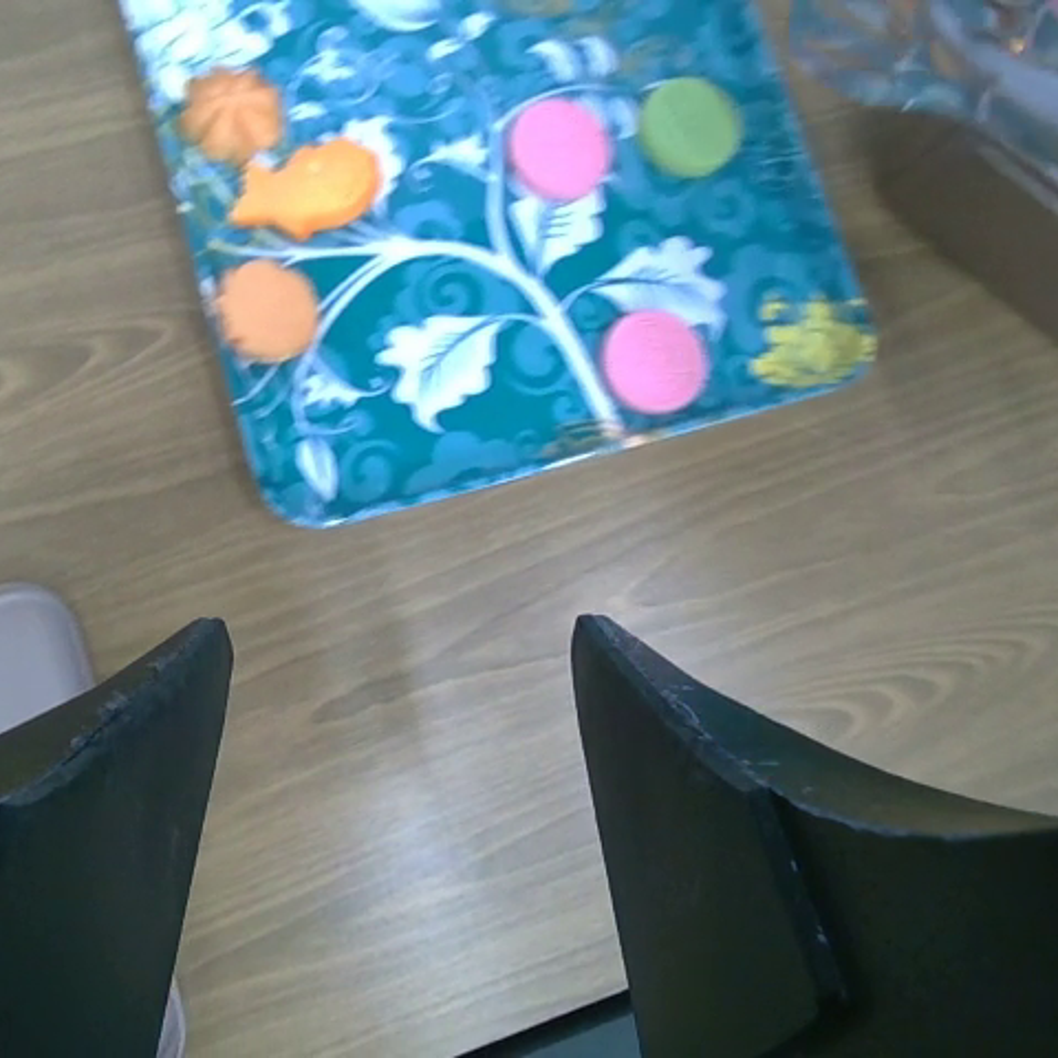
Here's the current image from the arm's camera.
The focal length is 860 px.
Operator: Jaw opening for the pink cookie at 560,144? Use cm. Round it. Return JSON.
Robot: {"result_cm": 4}
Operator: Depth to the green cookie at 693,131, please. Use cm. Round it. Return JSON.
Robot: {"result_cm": 37}
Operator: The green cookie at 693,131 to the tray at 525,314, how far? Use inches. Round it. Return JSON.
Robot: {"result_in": 5}
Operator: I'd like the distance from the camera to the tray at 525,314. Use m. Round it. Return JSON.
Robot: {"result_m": 0.35}
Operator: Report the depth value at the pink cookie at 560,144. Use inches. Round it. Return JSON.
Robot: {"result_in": 14}
